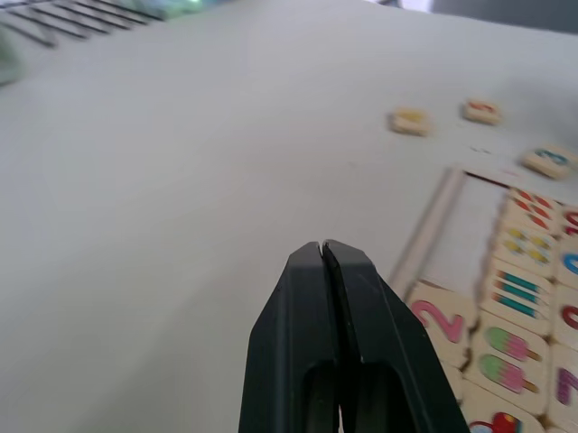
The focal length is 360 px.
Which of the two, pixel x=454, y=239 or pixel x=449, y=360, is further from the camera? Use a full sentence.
Of pixel x=454, y=239 and pixel x=449, y=360, the one with the larger depth is pixel x=454, y=239.

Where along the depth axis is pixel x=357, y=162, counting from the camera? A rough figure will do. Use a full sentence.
The camera is separated from pixel x=357, y=162 by 245mm.

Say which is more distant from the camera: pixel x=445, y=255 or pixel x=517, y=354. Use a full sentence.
Ranking pixel x=445, y=255 and pixel x=517, y=354 by depth, the farther comes out as pixel x=445, y=255.

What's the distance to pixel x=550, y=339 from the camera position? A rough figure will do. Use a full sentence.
Relative to the camera, pixel x=550, y=339 sits at a depth of 148mm.

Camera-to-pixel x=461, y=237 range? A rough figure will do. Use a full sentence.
The distance from the camera to pixel x=461, y=237 comes out to 193mm.

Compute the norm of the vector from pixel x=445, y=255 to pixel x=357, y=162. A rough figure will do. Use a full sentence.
The distance of pixel x=445, y=255 from pixel x=357, y=162 is about 91mm.

